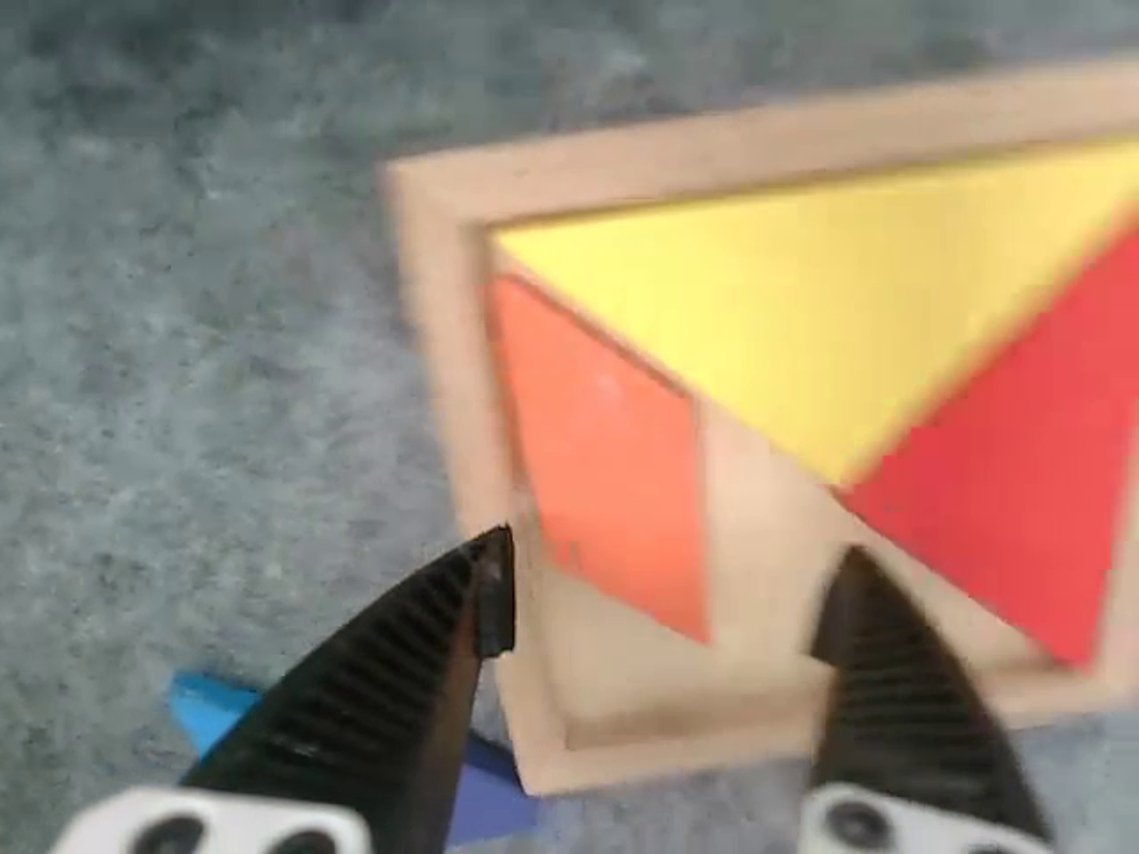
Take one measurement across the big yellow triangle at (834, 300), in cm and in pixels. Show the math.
True span: about 4.8 cm
Edge pixels: (817, 184), (860, 472)
Apparent span = sqrt((860 - 817)^2 + (472 - 184)^2) = 291 px
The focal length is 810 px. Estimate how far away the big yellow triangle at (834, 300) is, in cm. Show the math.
Distance from the camera = focal length * true span / apparent span = 810 * 4.8 / 291 = 13.4 cm
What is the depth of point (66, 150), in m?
0.111
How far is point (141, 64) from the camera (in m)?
0.108
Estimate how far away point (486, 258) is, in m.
0.118
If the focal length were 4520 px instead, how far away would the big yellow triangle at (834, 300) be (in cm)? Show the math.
Distance from the camera = focal length * true span / apparent span = 4520 * 4.8 / 291 = 74.6 cm
